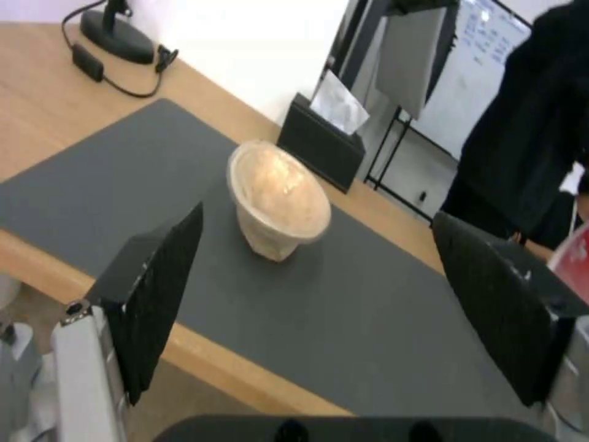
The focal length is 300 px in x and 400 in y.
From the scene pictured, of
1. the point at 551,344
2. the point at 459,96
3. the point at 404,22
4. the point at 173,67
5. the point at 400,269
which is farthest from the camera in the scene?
the point at 459,96

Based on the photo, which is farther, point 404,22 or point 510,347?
point 404,22

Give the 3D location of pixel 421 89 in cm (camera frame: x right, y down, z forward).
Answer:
(73.5, -56.8, 170.4)

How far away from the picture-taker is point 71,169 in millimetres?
345

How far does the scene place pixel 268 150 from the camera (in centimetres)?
48.6

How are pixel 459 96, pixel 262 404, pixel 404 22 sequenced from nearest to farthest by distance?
pixel 262 404 < pixel 404 22 < pixel 459 96

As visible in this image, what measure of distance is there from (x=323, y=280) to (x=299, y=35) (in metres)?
0.551

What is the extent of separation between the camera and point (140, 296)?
85 mm

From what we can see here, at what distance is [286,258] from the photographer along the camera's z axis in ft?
1.442

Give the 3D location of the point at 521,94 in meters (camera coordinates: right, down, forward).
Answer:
(0.876, -0.368, 1.139)

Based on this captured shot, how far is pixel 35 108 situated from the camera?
387 mm

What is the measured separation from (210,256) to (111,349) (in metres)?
0.294

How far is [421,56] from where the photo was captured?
1.676 meters

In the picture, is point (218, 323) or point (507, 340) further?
point (218, 323)

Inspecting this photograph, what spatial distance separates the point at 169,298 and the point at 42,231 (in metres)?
0.264

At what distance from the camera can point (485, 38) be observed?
2470 millimetres

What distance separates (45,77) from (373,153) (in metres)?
2.849

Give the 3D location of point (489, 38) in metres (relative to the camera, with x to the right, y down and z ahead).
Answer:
(1.636, -1.144, 2.465)

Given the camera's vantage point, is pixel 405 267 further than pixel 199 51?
No

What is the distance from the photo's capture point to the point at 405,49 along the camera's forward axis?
5.839 ft

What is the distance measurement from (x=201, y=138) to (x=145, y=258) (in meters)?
0.497

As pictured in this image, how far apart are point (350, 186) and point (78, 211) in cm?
56.4

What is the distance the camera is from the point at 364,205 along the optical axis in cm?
74.9
